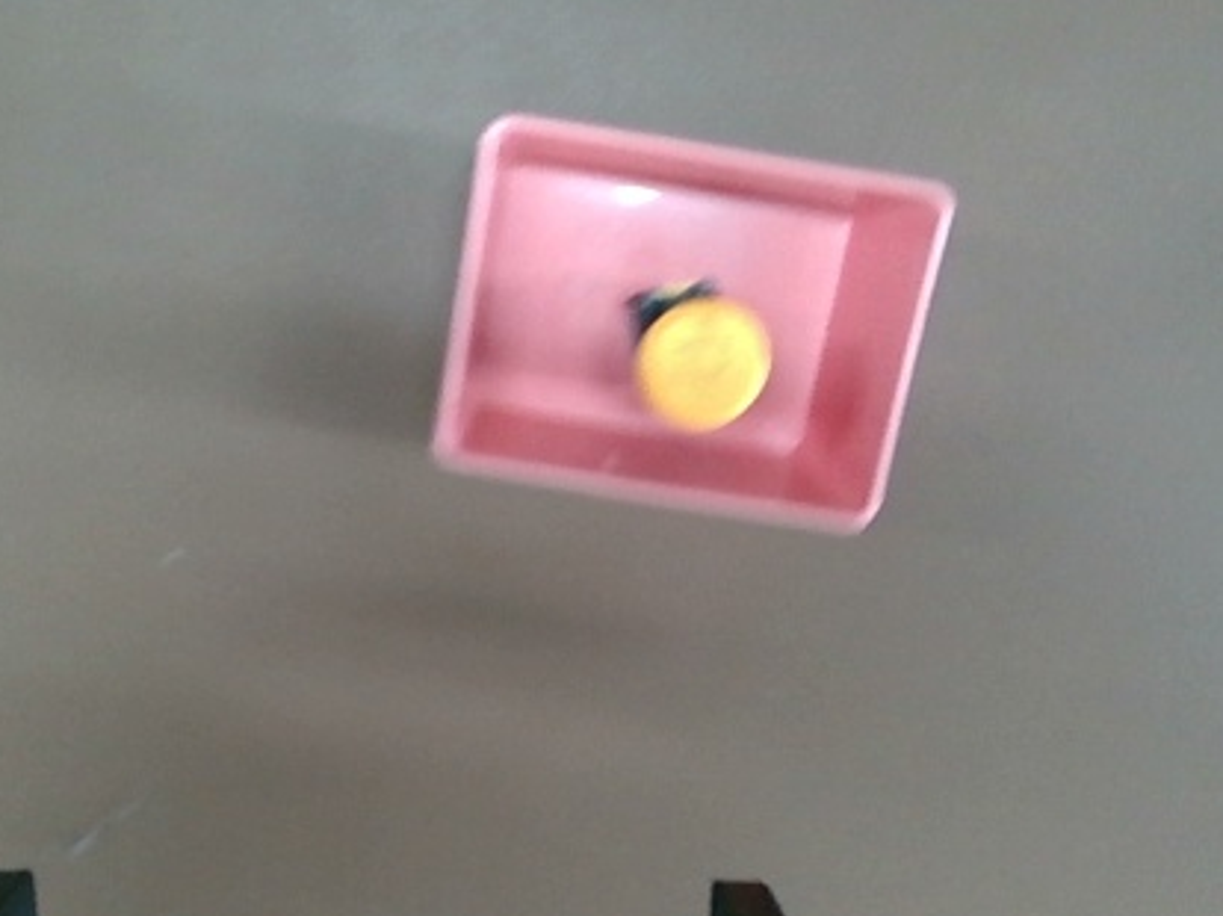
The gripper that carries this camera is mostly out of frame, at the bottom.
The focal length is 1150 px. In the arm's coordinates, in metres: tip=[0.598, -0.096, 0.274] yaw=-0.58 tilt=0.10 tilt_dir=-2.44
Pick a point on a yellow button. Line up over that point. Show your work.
Yellow button: at (704, 356)
Going straight down, the gripper lands at: (444, 494)
Error right in the picture ≈ 0.082 m
Error up in the picture ≈ 0.060 m
Picture right, in the arm's axes = (cos(yaw), sin(yaw)) = (cos(-0.58), sin(-0.58)) = (0.836, -0.548)
Picture up, in the arm's axes = (-sin(yaw), cos(yaw)) = (0.548, 0.836)
Move = error right · picture right + error up · picture up = 0.082 · (0.836, -0.548) + 0.060 · (0.548, 0.836) = (0.101, 0.005) m
Goal = tip + move = (0.598, -0.096) + (0.101, 0.005) = (0.699, -0.091) m
Distance to move = √(0.101² + 0.005²) = 0.101 m
Lined up already (within 0.02 m)? 0.101 ≥ 0.02, so no
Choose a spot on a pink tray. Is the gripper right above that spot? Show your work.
Pink tray: at (586, 220)
Going straight down, the gripper lands at: (444, 494)
Error right in the picture ≈ 0.053 m
Error up in the picture ≈ 0.102 m
Picture right, in the arm's axes = (cos(yaw), sin(yaw)) = (cos(-0.58), sin(-0.58)) = (0.836, -0.548)
Picture up, in the arm's axes = (-sin(yaw), cos(yaw)) = (0.548, 0.836)
Move = error right · picture right + error up · picture up = 0.053 · (0.836, -0.548) + 0.102 · (0.548, 0.836) = (0.100, 0.056) m
Goal = tip + move = (0.598, -0.096) + (0.100, 0.056) = (0.698, -0.040) m
Distance to move = √(0.100² + 0.056²) = 0.115 m
Lined up (within 0.02 m)? 0.115 ≥ 0.02, so no
